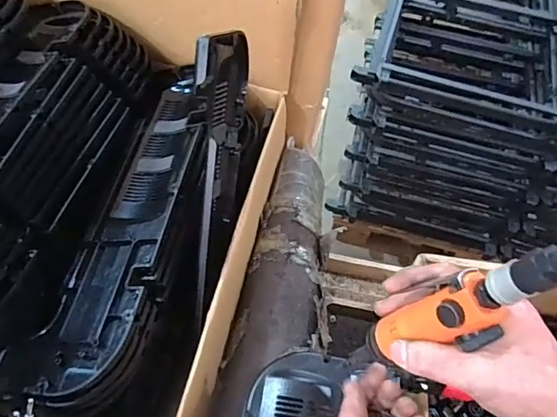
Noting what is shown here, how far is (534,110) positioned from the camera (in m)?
1.244

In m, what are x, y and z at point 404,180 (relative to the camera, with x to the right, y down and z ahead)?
(0.390, -0.086, 1.462)

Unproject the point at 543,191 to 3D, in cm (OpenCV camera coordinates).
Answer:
(72.8, -4.6, 131.1)

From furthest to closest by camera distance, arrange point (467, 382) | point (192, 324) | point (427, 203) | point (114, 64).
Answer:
point (427, 203) → point (114, 64) → point (192, 324) → point (467, 382)

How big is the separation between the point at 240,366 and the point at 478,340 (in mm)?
318

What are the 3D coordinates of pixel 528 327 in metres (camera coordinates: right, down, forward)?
(0.176, 0.084, 0.336)

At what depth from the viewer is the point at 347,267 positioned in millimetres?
910

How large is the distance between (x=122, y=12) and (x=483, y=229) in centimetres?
127.3

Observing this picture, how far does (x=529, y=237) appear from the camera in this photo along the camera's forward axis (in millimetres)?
1401

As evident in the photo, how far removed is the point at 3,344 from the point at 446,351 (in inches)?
17.59

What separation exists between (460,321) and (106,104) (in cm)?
49.3

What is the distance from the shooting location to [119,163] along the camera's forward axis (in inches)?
24.17

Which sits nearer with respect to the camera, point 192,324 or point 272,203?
point 192,324

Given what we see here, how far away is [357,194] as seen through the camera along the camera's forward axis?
1.512 metres

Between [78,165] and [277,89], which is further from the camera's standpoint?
[277,89]

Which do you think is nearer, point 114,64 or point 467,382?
point 467,382

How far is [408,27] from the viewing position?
1.596m

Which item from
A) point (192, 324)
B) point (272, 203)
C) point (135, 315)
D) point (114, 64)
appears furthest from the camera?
point (272, 203)

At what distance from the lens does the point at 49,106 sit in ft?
1.780

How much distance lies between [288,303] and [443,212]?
1.051 meters

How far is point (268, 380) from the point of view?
1.703 ft

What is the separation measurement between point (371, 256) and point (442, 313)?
1.323 meters

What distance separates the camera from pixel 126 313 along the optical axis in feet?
1.524
